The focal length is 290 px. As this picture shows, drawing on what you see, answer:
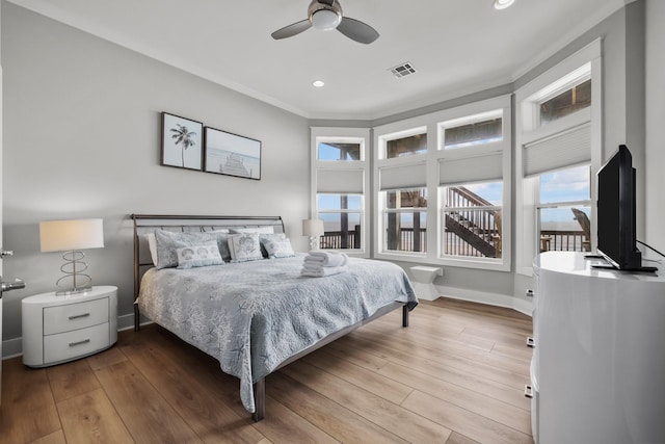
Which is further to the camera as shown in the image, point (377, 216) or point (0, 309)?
point (377, 216)

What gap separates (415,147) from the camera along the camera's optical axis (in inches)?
190

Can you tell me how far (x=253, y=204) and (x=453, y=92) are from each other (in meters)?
3.41

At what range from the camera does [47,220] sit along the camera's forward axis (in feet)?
8.21

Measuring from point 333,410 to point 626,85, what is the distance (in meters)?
3.47

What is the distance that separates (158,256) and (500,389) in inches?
121

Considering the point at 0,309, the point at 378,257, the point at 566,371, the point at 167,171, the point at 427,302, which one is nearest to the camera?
the point at 566,371

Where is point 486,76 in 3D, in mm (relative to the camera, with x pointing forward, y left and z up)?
(3820, -2060, 1942)

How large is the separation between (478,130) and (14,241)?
5373 millimetres

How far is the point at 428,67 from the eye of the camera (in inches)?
142

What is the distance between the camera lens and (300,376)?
211 centimetres

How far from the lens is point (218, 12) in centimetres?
264

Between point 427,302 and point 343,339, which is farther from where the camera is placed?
point 427,302

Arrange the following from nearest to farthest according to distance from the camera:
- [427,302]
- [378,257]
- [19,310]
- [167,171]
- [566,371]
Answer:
[566,371]
[19,310]
[167,171]
[427,302]
[378,257]

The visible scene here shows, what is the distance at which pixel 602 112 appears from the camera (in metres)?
2.65

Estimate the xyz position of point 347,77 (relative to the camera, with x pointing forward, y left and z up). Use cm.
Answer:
(386, -20, 195)

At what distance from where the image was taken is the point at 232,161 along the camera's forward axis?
156 inches

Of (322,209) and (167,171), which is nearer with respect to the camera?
(167,171)

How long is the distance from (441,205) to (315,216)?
211 cm

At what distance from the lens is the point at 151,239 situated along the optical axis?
2975 mm

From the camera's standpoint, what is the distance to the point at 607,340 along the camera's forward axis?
1074 millimetres

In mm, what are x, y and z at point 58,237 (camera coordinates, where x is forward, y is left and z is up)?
(2242, 2145, -122)

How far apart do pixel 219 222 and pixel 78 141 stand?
63.7 inches
